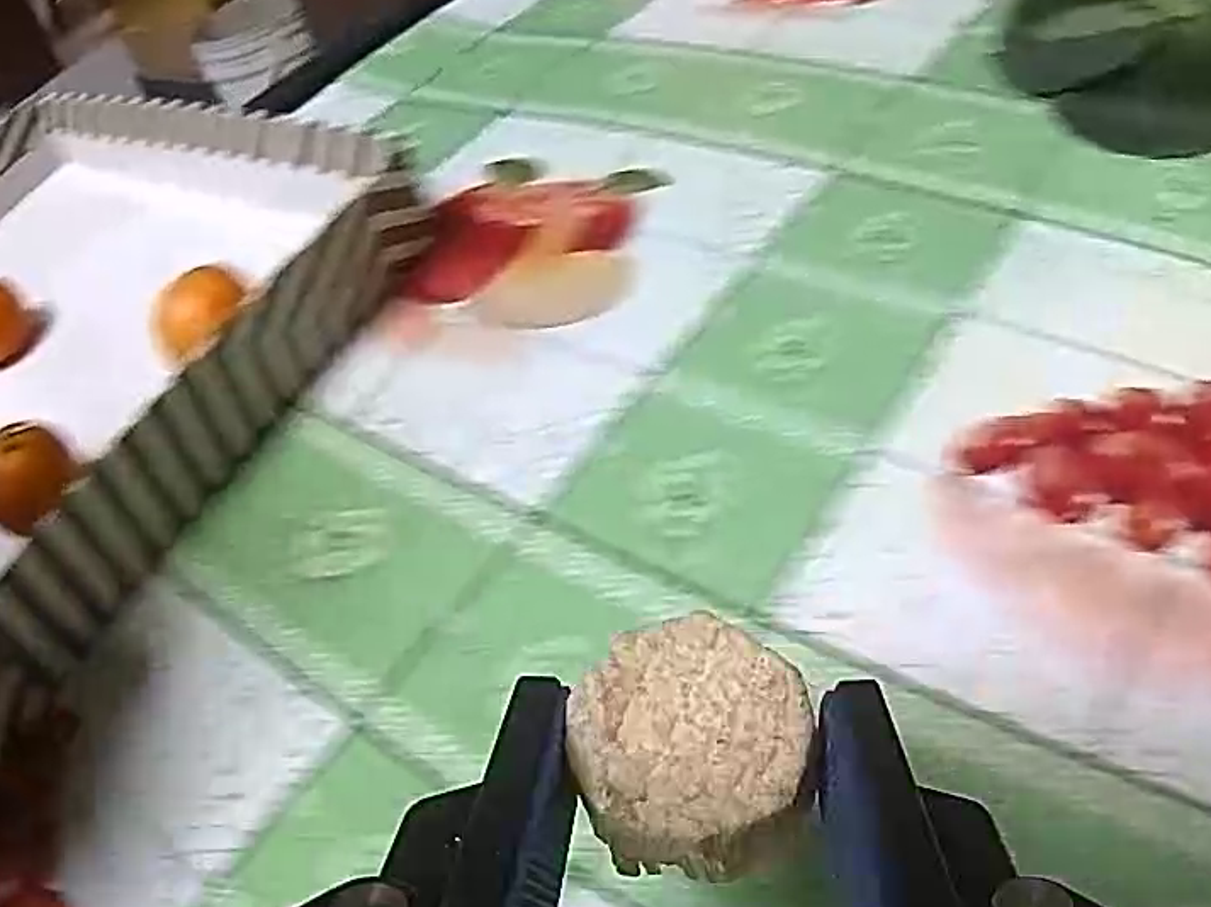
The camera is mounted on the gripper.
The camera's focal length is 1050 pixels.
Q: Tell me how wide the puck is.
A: 1.1 inches
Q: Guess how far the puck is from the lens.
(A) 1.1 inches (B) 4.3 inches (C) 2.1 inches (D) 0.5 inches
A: B
